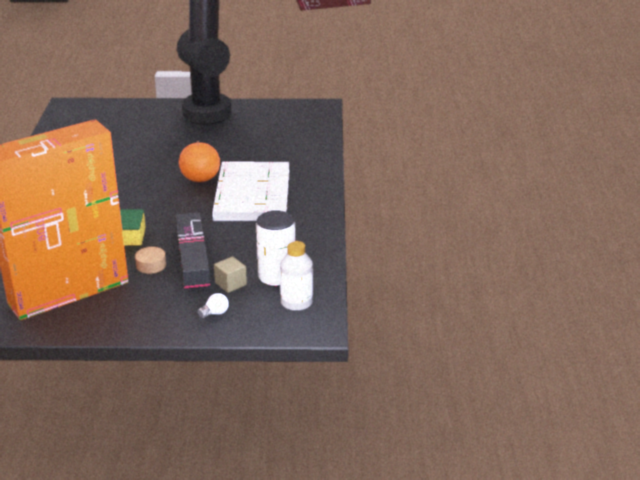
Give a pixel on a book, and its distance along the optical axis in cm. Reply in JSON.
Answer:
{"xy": [250, 189], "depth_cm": 206.1}

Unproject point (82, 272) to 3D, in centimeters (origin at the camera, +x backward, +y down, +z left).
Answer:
(-175.0, 5.5, 40.5)

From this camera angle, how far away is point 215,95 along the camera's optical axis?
2.352 meters

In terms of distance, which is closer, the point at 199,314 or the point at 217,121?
the point at 199,314

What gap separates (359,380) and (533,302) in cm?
59.0

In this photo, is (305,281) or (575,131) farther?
(575,131)

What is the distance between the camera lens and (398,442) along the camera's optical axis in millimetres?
2352

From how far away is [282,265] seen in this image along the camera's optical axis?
67.59 inches

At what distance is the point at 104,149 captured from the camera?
166.7 centimetres

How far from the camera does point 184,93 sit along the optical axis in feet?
10.937

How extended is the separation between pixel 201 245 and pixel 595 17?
3.386 metres

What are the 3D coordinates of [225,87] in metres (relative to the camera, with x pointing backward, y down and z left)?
(-4.045, -0.601, 0.373)

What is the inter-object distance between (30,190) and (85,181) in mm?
92

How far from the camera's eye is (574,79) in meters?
4.113

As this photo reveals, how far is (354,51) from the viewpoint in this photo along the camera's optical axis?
436.4 centimetres

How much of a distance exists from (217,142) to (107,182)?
60.7 centimetres

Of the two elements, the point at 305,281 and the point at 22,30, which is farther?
the point at 22,30

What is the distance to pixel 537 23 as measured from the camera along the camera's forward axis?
15.256ft
